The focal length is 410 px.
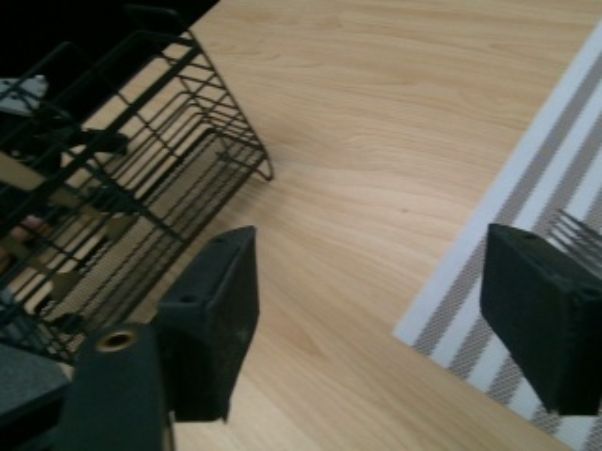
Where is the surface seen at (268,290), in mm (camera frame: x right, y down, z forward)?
(-22, 45, 289)

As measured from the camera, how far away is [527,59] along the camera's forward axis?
0.32 m

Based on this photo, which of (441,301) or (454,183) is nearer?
(441,301)

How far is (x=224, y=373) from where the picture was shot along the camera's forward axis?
0.08m

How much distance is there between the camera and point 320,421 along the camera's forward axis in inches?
8.92

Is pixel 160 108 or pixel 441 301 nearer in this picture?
pixel 441 301

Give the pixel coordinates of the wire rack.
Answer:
(117, 188)

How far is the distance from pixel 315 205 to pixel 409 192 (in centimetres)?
7.2

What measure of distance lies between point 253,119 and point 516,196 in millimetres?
258

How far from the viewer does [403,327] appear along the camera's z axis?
0.24 metres

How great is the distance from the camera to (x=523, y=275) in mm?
78

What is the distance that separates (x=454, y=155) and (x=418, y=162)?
26 mm

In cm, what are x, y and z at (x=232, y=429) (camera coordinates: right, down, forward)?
(-4.0, 12.0, 24.5)

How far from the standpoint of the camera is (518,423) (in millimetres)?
189

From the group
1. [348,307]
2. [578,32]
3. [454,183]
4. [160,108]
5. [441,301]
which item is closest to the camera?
[441,301]

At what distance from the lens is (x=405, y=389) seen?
0.714ft

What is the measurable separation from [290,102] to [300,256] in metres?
0.18

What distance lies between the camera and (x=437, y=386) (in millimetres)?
213
